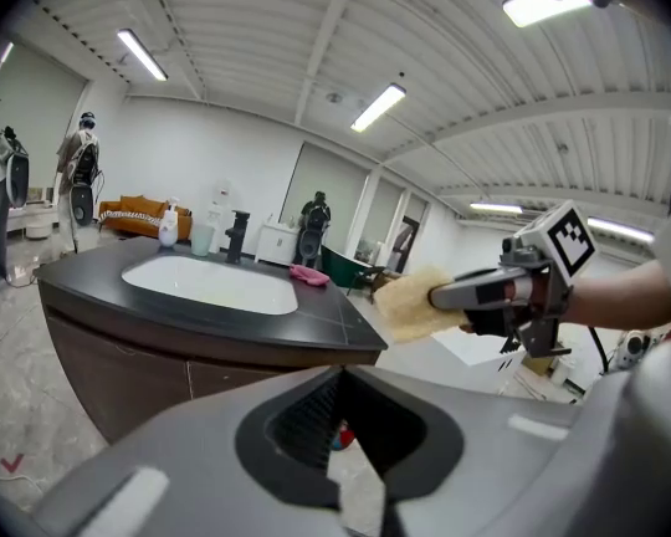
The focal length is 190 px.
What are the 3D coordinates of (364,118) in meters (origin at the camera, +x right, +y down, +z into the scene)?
(0.394, -2.076, 2.195)

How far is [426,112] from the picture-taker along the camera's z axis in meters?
1.983

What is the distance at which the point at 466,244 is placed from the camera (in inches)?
181.12

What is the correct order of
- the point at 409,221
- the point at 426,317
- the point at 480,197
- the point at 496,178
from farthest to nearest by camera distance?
the point at 409,221, the point at 480,197, the point at 496,178, the point at 426,317

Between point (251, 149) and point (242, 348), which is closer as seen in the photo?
point (242, 348)

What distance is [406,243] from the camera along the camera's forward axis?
15.820 ft

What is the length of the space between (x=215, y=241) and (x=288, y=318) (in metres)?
3.506

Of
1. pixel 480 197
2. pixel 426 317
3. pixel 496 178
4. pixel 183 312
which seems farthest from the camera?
pixel 480 197

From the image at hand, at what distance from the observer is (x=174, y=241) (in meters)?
0.554

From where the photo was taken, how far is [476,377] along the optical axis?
85.4cm

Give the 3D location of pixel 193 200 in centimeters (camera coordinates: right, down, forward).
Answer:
(-269.7, -131.4, 297.7)

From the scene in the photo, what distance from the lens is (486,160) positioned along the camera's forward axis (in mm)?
2356

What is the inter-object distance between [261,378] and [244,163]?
3930 mm

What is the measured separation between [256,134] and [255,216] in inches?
64.15

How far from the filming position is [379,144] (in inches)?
132.23

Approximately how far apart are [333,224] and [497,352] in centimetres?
371.0

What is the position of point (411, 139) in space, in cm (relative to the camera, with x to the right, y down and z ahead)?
(133.1, -228.4, 281.6)

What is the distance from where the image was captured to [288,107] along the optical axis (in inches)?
109.57

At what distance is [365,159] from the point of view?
12.646 feet

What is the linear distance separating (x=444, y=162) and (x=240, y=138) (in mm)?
3880

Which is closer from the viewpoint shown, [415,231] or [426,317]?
[426,317]

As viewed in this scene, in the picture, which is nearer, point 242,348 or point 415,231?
point 242,348

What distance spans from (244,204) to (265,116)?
1740mm
